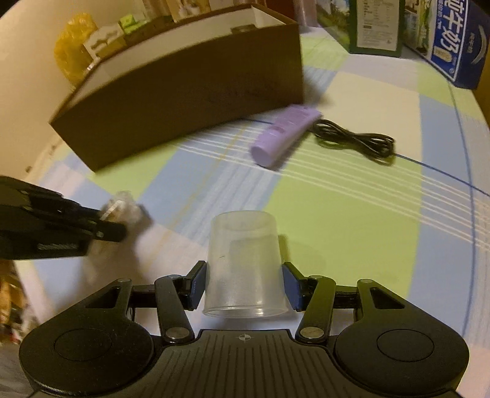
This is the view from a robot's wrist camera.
Can you estimate how wide the purple tube actually is? Roughly 3.0 cm.
please estimate depth for the purple tube I'd estimate 23.8 cm.
